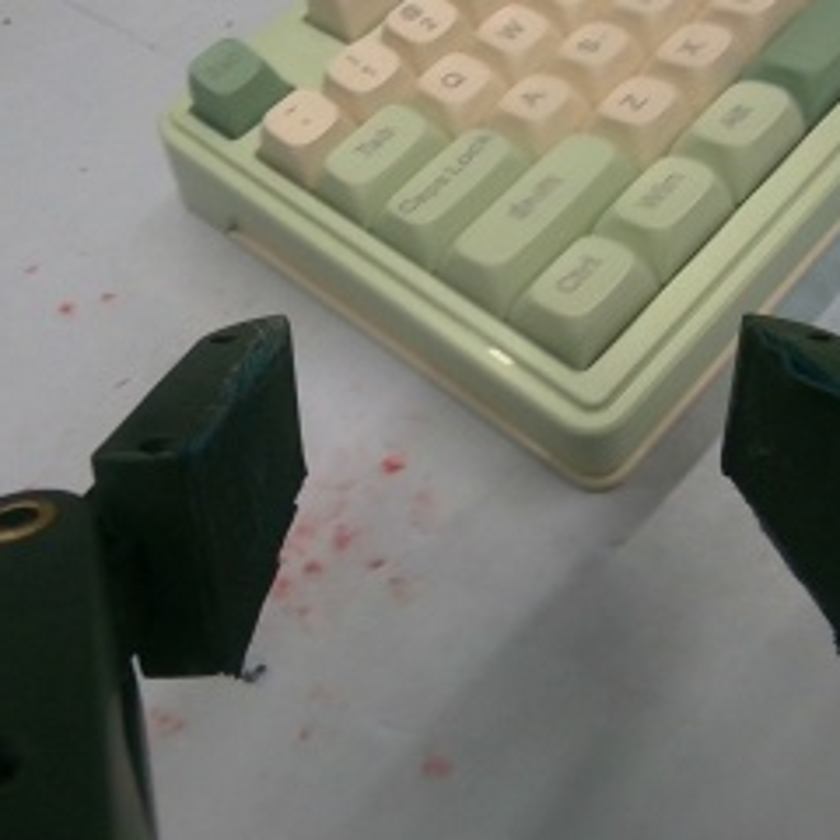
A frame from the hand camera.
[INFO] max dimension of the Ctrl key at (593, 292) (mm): 23
